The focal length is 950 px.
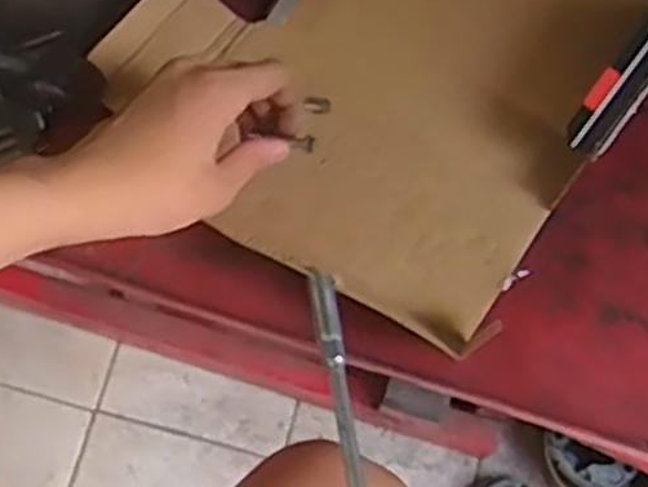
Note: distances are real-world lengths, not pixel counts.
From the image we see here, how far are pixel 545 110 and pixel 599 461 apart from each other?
0.505m

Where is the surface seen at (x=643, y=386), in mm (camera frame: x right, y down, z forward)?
(175, 79, 524)

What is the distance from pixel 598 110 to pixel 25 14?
344mm

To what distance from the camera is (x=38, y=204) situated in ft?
1.314

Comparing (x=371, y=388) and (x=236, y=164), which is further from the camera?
(x=371, y=388)

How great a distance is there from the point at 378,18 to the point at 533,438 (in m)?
0.537

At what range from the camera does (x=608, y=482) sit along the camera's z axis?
937 mm

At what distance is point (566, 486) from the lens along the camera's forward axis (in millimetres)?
940

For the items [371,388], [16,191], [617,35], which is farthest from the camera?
[371,388]

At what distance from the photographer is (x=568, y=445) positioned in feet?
3.087

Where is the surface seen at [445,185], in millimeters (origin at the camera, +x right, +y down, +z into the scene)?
(71, -34, 559)

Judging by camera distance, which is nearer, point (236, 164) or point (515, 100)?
point (236, 164)

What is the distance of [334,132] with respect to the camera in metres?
0.564

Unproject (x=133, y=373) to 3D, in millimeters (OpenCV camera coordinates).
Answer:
(-195, 134, 961)

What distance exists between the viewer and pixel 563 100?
21.79 inches

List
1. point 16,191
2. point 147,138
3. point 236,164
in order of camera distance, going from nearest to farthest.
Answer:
point 16,191 < point 147,138 < point 236,164

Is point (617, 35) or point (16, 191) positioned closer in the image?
point (16, 191)

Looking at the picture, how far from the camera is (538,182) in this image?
1.832 ft

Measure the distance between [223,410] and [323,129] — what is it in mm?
479

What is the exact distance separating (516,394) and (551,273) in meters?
0.074

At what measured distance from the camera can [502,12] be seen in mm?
550

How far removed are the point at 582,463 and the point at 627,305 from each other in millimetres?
449

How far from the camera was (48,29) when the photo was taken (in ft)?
1.894
